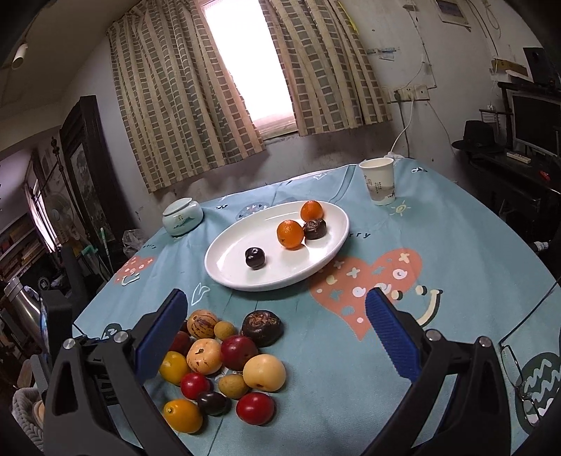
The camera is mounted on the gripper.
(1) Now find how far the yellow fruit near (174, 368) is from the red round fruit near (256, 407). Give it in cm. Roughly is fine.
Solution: 11
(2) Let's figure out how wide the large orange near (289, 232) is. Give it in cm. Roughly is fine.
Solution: 5
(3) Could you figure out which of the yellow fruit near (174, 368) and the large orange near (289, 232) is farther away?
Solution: large orange
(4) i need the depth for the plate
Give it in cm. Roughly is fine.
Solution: 32
